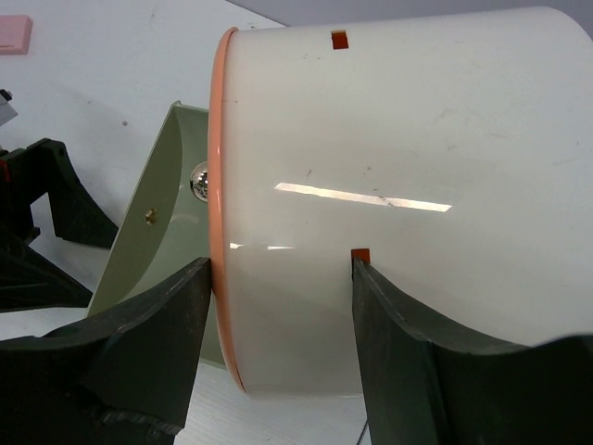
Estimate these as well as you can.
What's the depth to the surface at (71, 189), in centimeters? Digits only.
34.6
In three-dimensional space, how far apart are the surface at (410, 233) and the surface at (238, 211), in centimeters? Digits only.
6.7
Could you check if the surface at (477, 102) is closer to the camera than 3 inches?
no
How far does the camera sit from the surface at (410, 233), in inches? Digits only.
5.5
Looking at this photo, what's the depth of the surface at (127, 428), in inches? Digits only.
3.1
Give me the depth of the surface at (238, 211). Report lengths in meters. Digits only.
0.142
